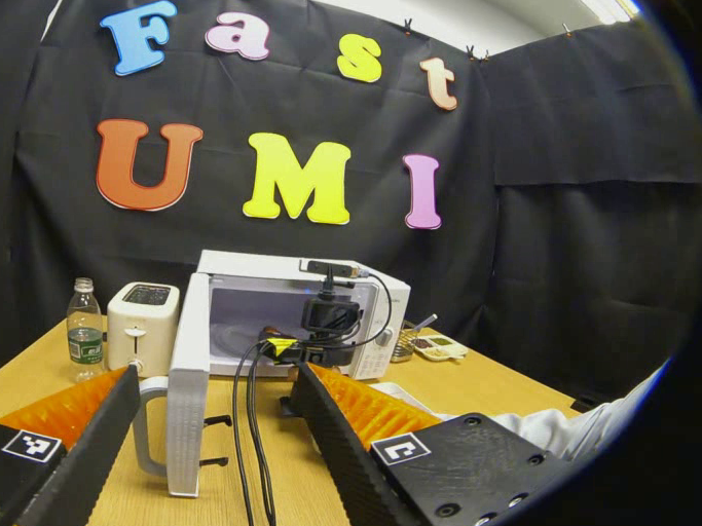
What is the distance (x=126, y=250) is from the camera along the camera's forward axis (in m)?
0.725

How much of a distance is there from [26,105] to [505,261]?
176.4 cm

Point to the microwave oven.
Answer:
(295,314)

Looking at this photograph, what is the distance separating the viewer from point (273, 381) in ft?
1.945

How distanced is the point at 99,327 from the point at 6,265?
1.732 ft

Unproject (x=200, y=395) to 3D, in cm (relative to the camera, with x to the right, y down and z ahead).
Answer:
(-9.8, 11.3, 20.3)

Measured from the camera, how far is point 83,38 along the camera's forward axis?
0.517m

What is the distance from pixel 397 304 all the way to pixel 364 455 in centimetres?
53.5

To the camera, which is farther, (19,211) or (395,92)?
(395,92)

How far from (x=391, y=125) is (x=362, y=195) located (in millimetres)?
319

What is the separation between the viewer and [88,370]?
374 mm

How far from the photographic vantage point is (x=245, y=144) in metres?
0.859

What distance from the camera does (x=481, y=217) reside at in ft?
4.114

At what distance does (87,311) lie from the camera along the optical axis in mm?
368

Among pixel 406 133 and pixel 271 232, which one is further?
pixel 406 133

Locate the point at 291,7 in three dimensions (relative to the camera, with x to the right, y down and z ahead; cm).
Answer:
(-10.7, -103.8, 84.8)

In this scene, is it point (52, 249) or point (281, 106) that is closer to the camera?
point (52, 249)

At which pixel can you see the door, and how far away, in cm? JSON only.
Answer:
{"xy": [187, 384], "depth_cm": 19.7}

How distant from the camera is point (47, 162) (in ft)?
1.805
